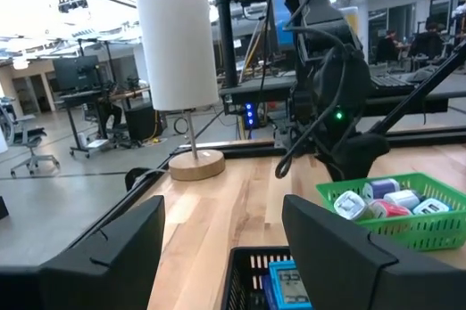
In which lateral direction, left or right, does the black tray near (x=251, y=258) sit relative to the gripper?
1. left
2. right

2. right

What horizontal-and-vertical displacement aligns the gripper with the green tray near (x=431, y=232)?
1. right 25.1cm, then down 13.6cm
2. left 25.1cm, then down 13.6cm
3. right 25.1cm, then up 13.6cm
4. left 25.1cm, then up 13.6cm

1. right 25.1cm, then down 13.6cm

How far ahead of your fingertips is the black tray near (x=251, y=258), counting only the way the gripper faces?
1. 8.6cm
2. 15.5cm

2. 15.5cm

How far ahead along the tool axis is the green tray near (x=431, y=232) from the TCP?
1. 17.7cm
2. 8.3cm

1. 17.7cm

Which way in the onboard image, up or down, gets the tool pointing at the black tray near (x=251, y=258)?
1. down
2. up

1. down

